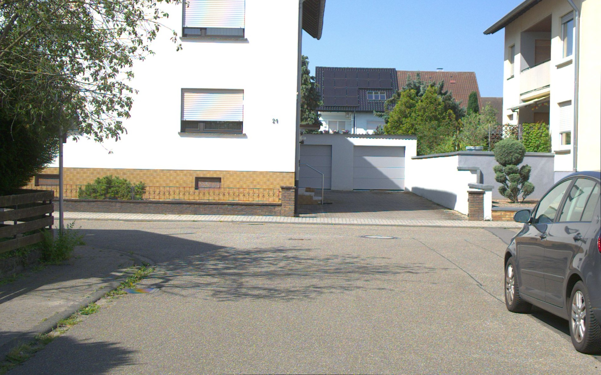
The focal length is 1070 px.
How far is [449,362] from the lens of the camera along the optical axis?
850 cm

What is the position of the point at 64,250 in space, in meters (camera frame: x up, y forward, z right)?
(-1.00, 16.18, -3.53)

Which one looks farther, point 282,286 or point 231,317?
point 282,286

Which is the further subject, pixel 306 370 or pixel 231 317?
pixel 231 317

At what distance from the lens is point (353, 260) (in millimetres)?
17426

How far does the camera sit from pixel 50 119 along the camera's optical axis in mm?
15379

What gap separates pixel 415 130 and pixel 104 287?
4987 cm

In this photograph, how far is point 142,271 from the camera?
49.7 feet

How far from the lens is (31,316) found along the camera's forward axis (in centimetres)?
1079

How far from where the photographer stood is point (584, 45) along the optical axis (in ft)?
107

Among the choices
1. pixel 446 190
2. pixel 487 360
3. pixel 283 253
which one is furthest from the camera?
pixel 446 190

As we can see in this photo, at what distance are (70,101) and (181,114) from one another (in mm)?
16933

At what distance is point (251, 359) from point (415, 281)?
6334 mm

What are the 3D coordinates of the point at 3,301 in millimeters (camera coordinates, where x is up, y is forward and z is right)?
(-1287, 11787, -3239)

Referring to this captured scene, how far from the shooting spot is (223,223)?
86.2ft

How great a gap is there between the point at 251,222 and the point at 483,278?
11700 millimetres

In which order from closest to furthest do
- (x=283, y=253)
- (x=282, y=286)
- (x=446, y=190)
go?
1. (x=282, y=286)
2. (x=283, y=253)
3. (x=446, y=190)

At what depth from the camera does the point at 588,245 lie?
9.14 meters

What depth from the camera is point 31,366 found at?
8194 millimetres

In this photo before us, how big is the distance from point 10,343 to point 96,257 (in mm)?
7685

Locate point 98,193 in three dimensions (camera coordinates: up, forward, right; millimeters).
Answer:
(-277, 30992, -5787)

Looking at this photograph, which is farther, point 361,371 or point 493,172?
point 493,172

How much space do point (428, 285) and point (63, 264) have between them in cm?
537
